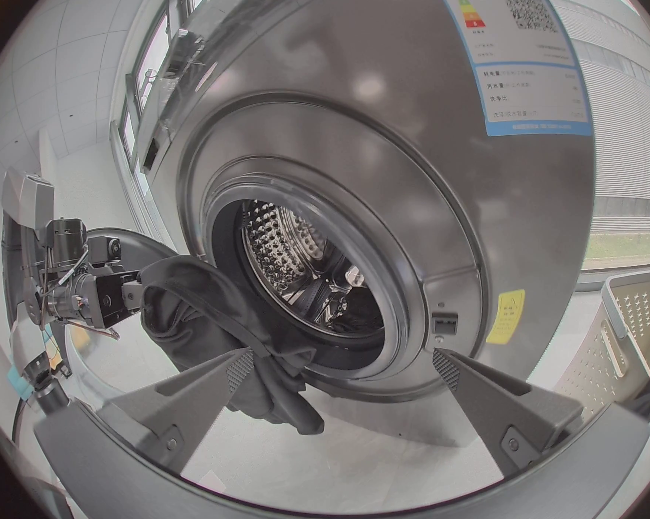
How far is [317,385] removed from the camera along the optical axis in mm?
350

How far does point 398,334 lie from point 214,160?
263 millimetres

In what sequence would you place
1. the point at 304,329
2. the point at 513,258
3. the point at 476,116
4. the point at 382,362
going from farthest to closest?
the point at 304,329 > the point at 382,362 > the point at 513,258 > the point at 476,116

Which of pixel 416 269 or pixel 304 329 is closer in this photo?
pixel 416 269

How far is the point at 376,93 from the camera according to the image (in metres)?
0.081

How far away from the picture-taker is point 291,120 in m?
0.116

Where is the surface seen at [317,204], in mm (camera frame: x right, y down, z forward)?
(-6, -42, 144)

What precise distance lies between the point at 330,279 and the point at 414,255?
0.463m

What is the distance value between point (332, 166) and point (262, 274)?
0.334 m

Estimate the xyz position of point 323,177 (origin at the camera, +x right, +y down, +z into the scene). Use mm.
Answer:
(-1, -59, 133)

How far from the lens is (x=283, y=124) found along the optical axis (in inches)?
4.75

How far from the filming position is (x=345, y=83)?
0.085 metres

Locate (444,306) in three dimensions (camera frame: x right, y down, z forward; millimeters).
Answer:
(94, 38, 134)

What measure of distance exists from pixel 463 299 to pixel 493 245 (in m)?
0.049

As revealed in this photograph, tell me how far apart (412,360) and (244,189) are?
24.9cm

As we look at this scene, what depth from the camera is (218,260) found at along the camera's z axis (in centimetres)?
30.5

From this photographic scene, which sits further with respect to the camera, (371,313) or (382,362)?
(371,313)

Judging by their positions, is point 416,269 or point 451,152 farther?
point 416,269

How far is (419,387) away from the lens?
201 millimetres

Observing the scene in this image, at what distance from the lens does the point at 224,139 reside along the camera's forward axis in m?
0.156

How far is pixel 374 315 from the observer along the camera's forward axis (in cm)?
41.3

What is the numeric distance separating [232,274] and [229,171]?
214 mm

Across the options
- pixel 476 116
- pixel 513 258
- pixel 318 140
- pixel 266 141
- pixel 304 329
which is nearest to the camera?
pixel 476 116
